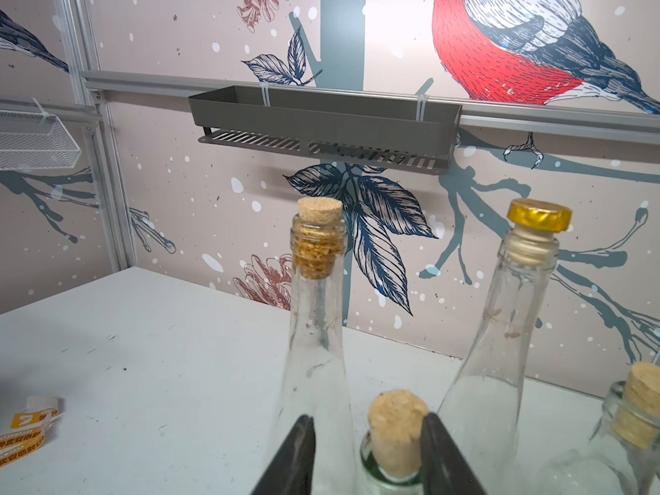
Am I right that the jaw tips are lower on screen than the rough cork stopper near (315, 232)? yes
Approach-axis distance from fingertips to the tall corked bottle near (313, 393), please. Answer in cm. 5.5
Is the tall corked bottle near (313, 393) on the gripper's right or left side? left
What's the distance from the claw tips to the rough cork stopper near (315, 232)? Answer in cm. 8.1
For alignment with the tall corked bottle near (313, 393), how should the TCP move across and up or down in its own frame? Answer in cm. 3.2 left, then 4.9 down
